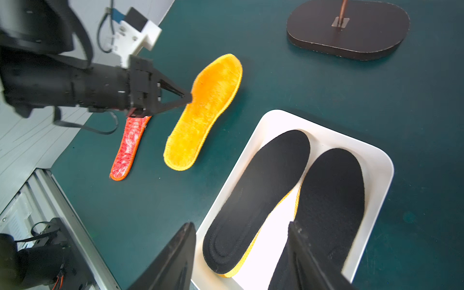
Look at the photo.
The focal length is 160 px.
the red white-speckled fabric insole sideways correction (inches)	left by 10.3
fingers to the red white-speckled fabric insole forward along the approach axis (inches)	13.1
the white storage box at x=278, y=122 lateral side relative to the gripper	right
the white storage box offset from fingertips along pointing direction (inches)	8.7
